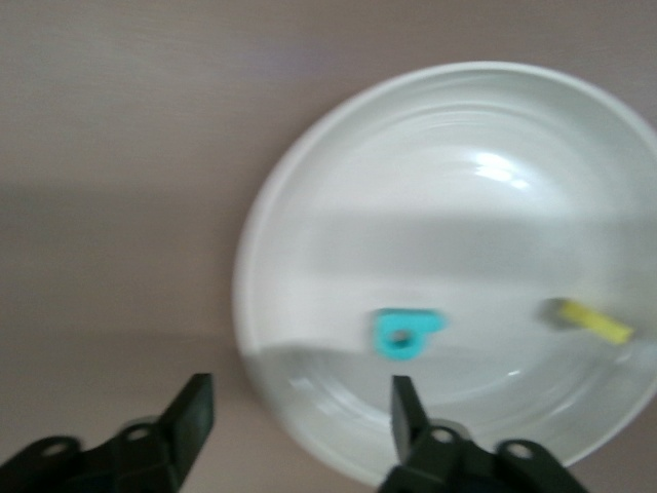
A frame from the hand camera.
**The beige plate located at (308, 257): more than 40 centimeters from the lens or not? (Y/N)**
N

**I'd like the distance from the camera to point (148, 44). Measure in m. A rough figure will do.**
0.17 meters

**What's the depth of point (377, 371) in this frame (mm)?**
202 millimeters

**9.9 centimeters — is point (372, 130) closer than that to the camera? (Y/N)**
N

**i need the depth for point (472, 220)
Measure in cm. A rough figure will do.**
19 centimeters

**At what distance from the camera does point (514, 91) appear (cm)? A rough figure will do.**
16 centimeters

